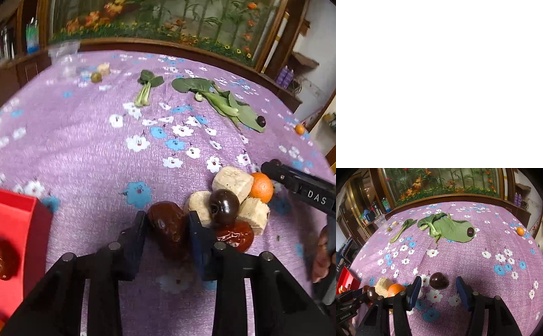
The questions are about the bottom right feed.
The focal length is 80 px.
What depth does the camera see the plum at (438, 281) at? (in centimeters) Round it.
11 centimeters.
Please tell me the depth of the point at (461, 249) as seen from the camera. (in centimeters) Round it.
16 centimeters.
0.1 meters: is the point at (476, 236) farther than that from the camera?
Yes.
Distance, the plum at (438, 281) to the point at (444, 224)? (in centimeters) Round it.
16 centimeters.
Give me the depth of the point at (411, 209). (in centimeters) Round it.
48 centimeters.
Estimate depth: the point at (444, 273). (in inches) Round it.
5 inches.
